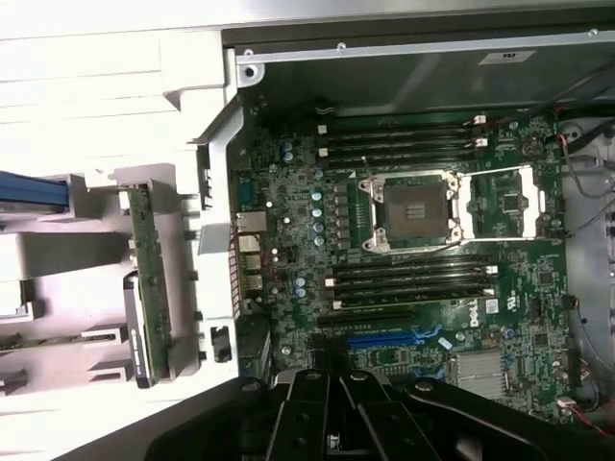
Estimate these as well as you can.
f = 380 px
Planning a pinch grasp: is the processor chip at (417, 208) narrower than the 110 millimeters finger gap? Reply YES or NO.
YES
